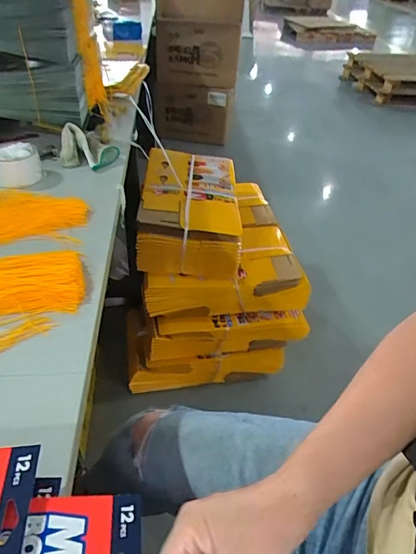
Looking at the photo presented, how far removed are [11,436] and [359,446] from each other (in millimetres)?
309

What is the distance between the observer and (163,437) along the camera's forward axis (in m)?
0.54

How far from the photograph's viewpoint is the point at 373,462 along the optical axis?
345 mm

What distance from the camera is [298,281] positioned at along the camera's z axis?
3.705ft

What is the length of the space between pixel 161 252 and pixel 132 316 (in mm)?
357

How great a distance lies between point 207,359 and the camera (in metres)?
1.23

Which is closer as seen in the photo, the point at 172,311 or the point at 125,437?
the point at 125,437

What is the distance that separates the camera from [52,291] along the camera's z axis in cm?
51.8

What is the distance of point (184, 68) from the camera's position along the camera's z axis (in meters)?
2.31

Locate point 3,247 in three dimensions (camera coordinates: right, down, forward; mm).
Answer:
(-285, -41, 591)

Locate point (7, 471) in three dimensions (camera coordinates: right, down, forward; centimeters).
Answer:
(-15.4, 14.9, 32.6)

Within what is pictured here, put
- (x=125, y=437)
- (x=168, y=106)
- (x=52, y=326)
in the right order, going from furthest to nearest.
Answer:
(x=168, y=106), (x=125, y=437), (x=52, y=326)

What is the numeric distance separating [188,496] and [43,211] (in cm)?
45.5

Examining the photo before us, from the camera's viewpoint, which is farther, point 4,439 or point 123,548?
point 4,439

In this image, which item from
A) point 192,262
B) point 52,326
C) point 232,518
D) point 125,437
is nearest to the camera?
point 232,518

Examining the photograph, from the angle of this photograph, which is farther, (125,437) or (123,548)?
(125,437)

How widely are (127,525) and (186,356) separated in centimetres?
88.4

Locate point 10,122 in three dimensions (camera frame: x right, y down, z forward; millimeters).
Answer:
(-394, -309, 851)

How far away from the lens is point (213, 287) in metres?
1.10

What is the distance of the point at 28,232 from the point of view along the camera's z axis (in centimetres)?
62.9

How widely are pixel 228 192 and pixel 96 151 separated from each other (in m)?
0.47

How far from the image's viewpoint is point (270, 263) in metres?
1.15

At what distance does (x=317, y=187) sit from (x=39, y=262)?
227.2cm
